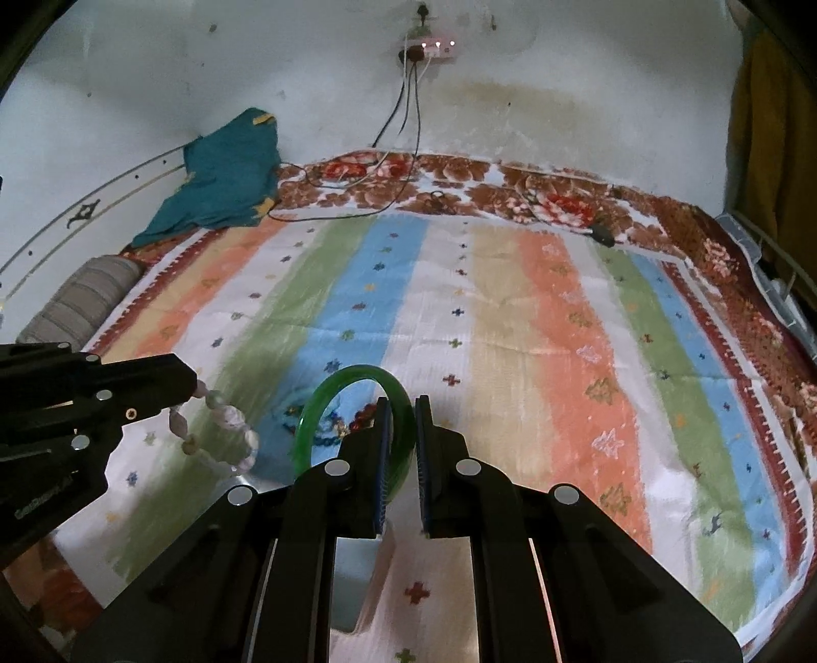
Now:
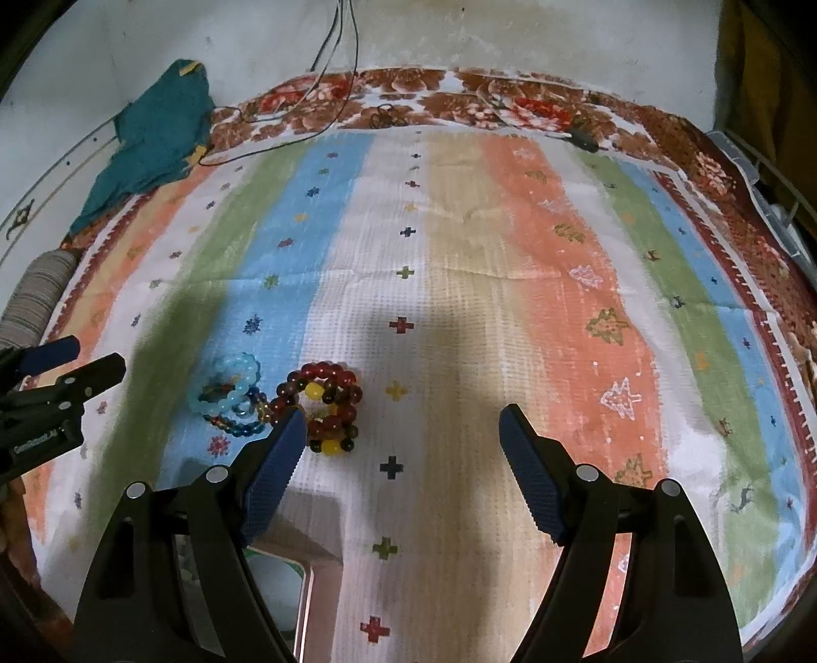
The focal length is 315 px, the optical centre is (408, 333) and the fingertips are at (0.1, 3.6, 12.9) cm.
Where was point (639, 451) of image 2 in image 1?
[620, 481]
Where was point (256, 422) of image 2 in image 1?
[335, 436]
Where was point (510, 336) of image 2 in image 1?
[528, 395]
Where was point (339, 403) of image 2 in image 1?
[404, 429]
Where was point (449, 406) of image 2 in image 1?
[482, 440]
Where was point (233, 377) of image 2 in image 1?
[314, 402]
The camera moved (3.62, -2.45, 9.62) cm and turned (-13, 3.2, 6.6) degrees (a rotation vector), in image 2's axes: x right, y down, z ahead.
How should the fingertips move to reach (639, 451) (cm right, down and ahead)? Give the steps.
Match in image 1: (620, 481)
Lens distortion: too large to triangulate
Depth by eye ≈ 18.8 cm
Right of the camera ≈ 18.5 cm
Down from the camera ≈ 9.5 cm
Offset = (right, down, depth) − fingertips = (18.5, 9.5, 18.8) − (0.1, 3.6, 12.9) = (18.4, 5.9, 5.9) cm
Between the fingers? no
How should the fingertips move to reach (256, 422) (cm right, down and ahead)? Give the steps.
Match in image 1: (335, 436)
Lens distortion: too large to triangulate
Depth by eye ≈ 22.0 cm
Right of the camera ≈ -12.0 cm
Down from the camera ≈ 7.0 cm
Offset = (right, down, depth) − fingertips = (-12.0, 7.0, 22.0) − (0.1, 3.6, 12.9) = (-12.1, 3.4, 9.1) cm
Between the fingers? no
